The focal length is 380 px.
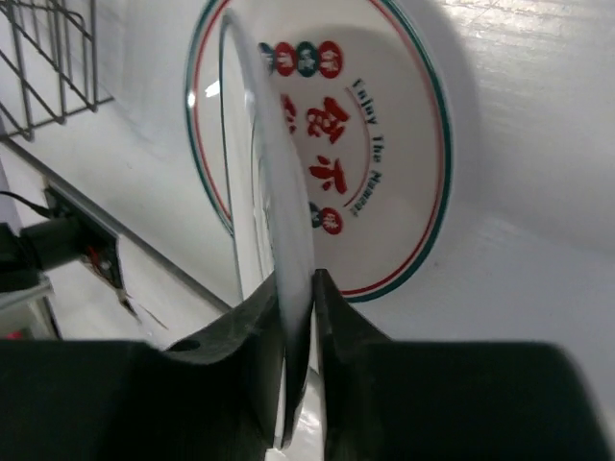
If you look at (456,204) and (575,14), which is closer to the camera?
(575,14)

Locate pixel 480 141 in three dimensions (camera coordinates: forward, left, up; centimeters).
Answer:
(15.4, -6.7, 3.5)

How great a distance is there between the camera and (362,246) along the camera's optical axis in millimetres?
213

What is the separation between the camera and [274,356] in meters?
0.102

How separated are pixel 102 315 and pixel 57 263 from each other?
17.6 cm

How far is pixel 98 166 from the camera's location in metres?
0.412

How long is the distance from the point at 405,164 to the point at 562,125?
6.5 centimetres

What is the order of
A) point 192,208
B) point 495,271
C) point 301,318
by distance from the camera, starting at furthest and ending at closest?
1. point 192,208
2. point 495,271
3. point 301,318

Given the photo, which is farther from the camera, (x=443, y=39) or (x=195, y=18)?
(x=195, y=18)

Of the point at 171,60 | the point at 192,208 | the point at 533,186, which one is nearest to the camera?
the point at 533,186

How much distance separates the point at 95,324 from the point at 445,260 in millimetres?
683

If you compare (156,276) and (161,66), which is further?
(156,276)

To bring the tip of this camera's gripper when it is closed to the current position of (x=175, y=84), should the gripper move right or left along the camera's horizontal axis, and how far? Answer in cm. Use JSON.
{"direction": "left", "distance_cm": 9.6}

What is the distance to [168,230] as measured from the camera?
1.178ft

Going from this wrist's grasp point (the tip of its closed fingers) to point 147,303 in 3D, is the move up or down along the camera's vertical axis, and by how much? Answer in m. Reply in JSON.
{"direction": "down", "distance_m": 0.072}

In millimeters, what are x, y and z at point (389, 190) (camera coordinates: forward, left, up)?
(189, -37, 19)

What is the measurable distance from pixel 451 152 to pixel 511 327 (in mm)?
86

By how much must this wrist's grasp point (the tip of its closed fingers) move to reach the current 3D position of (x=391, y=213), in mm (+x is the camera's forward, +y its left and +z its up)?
(44, -44, 26)

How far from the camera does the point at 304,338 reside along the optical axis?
0.395ft

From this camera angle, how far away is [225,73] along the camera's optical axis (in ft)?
0.692

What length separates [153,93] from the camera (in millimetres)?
292

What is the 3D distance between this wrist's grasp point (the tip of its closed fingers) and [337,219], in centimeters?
7.4

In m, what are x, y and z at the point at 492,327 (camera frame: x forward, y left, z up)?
(0.180, -0.085, -0.048)

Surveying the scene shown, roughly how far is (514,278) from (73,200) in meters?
0.521

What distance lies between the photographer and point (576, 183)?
0.452 ft

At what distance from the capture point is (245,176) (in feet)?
0.723

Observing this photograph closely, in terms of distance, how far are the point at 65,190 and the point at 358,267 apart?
46.2 centimetres
